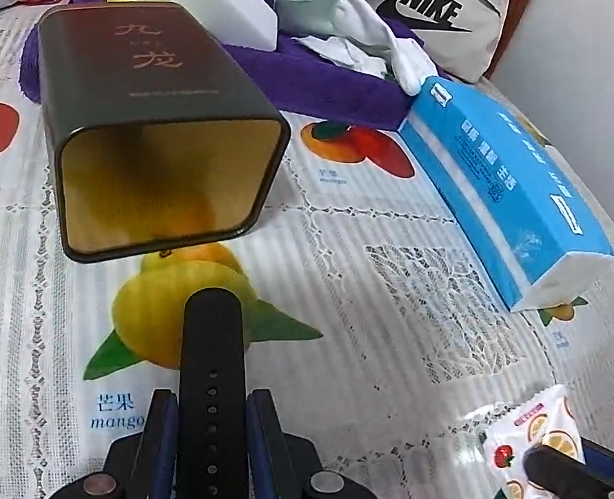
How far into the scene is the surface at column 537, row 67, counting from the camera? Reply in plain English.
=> 653 mm from the camera.
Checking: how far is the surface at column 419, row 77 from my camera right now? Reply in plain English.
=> 277 mm, roughly.
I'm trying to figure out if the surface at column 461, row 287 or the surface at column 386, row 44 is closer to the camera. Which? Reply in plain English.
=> the surface at column 461, row 287
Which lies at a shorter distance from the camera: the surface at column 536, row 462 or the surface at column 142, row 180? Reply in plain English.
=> The surface at column 142, row 180, it seems.
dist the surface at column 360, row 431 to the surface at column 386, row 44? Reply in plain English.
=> About 280 mm apart.
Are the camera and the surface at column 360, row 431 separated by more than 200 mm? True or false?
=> false
